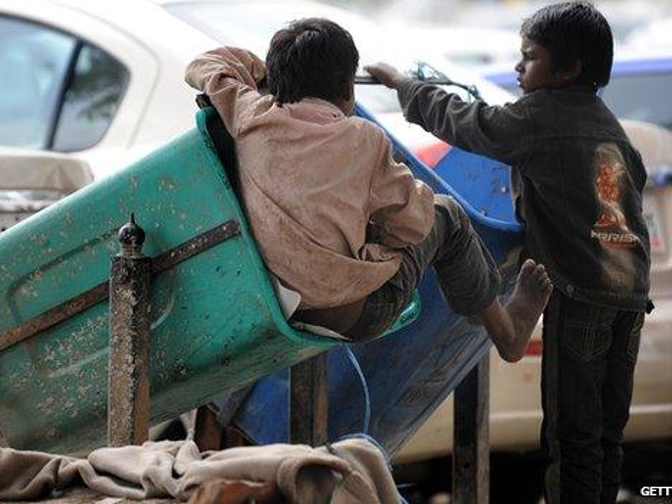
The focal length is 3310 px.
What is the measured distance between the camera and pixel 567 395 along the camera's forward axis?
942 cm

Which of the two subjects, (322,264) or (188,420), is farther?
(188,420)

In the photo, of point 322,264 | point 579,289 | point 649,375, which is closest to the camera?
point 322,264

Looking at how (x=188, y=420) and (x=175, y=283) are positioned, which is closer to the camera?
(x=175, y=283)

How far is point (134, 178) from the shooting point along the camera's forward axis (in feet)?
26.7

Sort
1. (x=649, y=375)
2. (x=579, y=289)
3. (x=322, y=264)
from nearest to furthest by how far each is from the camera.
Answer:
(x=322, y=264), (x=579, y=289), (x=649, y=375)

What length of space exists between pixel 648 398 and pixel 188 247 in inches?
183

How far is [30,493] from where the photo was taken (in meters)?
7.32

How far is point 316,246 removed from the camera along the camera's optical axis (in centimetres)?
785

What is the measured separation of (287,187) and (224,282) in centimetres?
30

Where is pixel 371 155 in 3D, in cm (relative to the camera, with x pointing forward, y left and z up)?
(792, -8, 23)

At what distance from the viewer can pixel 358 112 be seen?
8963mm

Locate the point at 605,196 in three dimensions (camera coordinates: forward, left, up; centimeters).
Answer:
(923, -75, 16)

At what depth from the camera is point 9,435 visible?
876 cm

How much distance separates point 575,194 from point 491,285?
0.60 metres

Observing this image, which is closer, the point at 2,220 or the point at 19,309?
the point at 19,309

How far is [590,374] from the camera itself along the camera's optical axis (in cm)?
938

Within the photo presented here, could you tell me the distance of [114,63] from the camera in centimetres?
1277

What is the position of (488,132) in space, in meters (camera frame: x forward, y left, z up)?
(9.13, -0.42, 0.33)

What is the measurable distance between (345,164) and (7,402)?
1367mm

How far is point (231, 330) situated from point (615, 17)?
49.0m

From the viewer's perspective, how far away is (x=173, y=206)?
808cm

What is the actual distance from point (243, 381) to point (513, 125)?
1.17m
